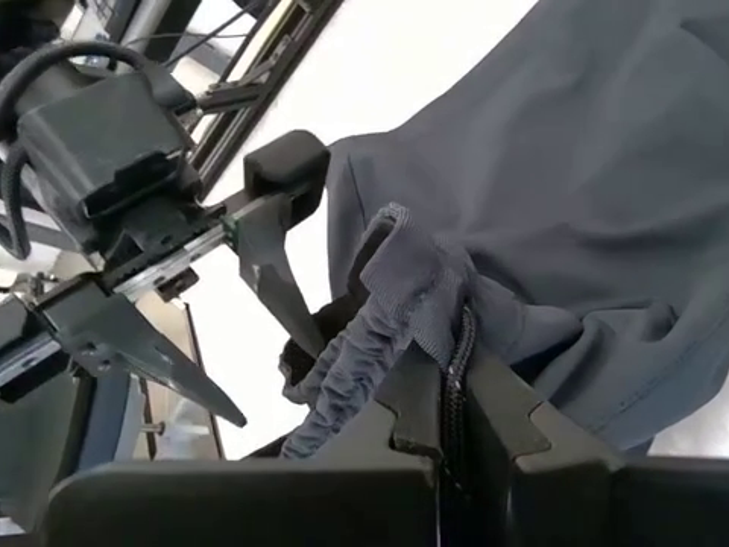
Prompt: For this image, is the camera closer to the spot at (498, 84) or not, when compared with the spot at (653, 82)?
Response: no

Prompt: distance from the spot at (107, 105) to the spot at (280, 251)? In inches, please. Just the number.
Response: 3.7

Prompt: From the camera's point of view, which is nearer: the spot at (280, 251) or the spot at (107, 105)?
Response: spot at (107, 105)

